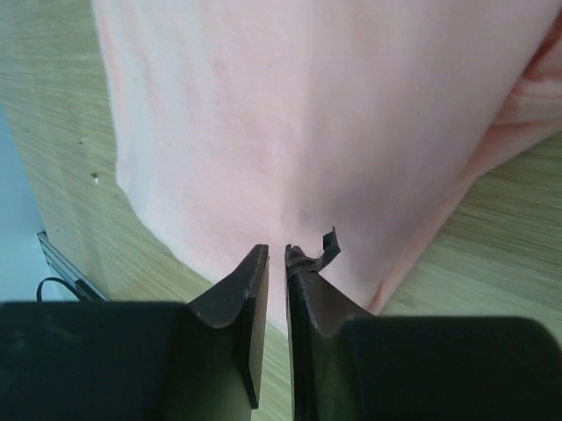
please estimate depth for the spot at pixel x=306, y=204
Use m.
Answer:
0.164 m.
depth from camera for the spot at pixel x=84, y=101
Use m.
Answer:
0.344 m.
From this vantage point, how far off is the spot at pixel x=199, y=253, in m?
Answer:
0.225 m.
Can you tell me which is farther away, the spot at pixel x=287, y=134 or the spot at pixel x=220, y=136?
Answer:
The spot at pixel x=220, y=136.
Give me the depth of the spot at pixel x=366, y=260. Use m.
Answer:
0.157 m.
